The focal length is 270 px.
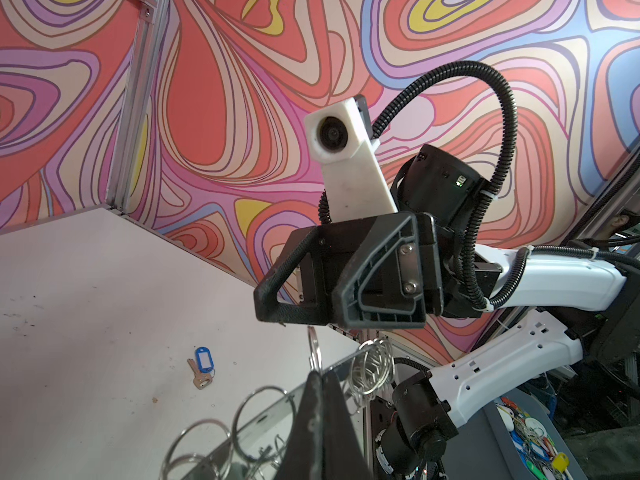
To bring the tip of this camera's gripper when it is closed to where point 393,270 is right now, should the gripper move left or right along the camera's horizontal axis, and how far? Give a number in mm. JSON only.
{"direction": "right", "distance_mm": 44}

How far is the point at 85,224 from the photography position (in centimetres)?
58.1

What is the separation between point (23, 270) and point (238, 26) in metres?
0.572

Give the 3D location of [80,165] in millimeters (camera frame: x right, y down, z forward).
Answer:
(-528, -153, 591)

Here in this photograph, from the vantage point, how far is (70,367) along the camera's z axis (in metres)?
0.355

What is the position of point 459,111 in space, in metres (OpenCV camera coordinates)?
(0.289, -0.250, 0.551)

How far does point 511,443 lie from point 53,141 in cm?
108.4

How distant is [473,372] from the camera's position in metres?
0.391

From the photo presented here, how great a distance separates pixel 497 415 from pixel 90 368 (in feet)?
2.616

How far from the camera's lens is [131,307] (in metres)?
0.467

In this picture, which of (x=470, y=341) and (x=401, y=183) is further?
(x=470, y=341)

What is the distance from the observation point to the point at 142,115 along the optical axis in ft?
2.117

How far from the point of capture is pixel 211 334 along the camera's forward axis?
49.4 centimetres

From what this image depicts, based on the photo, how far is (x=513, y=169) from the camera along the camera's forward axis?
576 millimetres

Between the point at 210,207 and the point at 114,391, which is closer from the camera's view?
the point at 114,391

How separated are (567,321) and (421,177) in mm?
308

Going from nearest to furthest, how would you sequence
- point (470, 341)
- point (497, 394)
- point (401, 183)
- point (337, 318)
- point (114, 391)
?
point (337, 318)
point (401, 183)
point (114, 391)
point (497, 394)
point (470, 341)

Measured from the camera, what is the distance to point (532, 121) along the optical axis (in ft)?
1.785

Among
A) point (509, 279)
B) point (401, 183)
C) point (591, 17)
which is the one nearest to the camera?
point (401, 183)

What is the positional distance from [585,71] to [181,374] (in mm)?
878

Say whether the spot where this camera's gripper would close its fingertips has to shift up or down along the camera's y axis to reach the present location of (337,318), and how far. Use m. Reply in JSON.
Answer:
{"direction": "up", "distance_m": 0.018}

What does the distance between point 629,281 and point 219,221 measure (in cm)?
74.6

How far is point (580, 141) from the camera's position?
545 millimetres

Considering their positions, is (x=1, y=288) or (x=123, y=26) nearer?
(x=1, y=288)

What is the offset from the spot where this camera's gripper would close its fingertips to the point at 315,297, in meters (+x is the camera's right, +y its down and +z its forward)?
(-0.003, -0.014, 0.088)

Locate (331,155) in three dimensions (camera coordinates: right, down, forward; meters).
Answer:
(0.007, -0.052, 0.176)

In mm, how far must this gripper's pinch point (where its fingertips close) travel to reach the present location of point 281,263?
70
